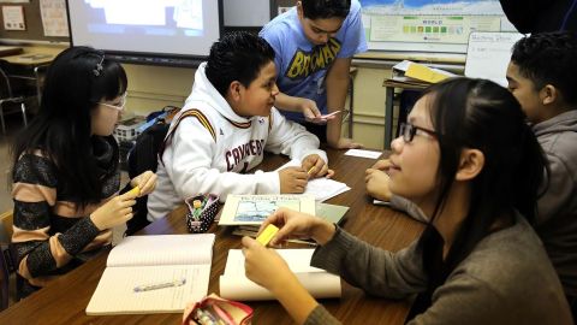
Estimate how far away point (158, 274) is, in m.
1.072
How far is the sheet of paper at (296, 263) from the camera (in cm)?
99.2
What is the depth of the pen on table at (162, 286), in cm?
102.9
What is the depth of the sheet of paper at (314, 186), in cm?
156.6
